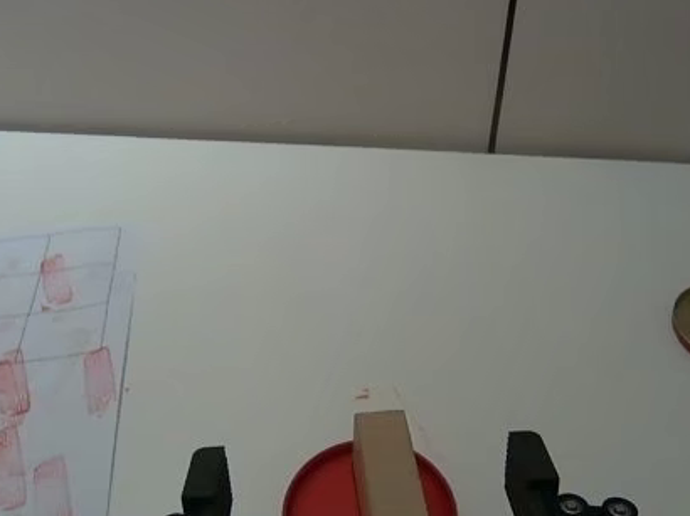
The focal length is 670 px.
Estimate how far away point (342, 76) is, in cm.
40.7
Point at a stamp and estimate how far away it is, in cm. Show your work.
Pixel: (391, 493)
Endpoints: (359, 496), (422, 486)
Size in pixels = sqrt((422 - 359)^2 + (496 - 486)^2) = 64 px
Real size ≈ 2.1 cm
Depth = focal length * real size / size in pixels = 670 * 2.1 / 64 = 22.0 cm
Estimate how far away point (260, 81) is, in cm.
41.5
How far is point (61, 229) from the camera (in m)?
0.370
